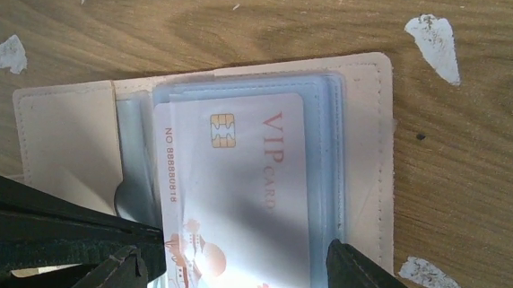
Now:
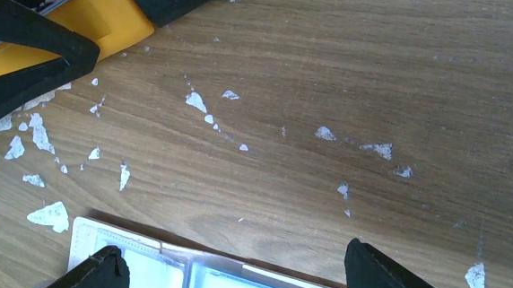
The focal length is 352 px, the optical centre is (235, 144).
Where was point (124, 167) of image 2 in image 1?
out of view
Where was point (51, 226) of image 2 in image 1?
[8, 68]
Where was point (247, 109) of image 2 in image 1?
out of view
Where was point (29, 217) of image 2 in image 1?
out of view
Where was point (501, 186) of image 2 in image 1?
out of view
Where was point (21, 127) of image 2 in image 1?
out of view
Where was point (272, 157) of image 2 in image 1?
out of view
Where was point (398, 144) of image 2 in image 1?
out of view
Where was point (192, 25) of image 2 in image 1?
out of view
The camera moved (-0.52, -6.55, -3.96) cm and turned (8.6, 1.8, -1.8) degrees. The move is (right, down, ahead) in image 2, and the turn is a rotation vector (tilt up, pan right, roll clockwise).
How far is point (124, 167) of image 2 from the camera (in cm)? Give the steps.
Same point in image 1: out of view, so can't triangulate
Estimated depth ≈ 19.4 cm
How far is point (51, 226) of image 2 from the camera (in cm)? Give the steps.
Same point in image 1: (8, 68)
Lens distortion: small
With the camera's turn undone = (8, 68) rotated by (-8.6, -1.8, 1.8) degrees = (-1, 114)
Disparity in y = 114 − 226 = -112 px
Pixels from centre = 114 − 144 = -30 px
Depth = (focal length × move down − pixels from centre × move ahead) ÷ disparity = (352 × (-6.55) − (-30) × (-3.96)) ÷ (-112) = (-2305.6 − 118.8) ÷ (-112) = -2424.4 ÷ (-112) = 21.6 cm
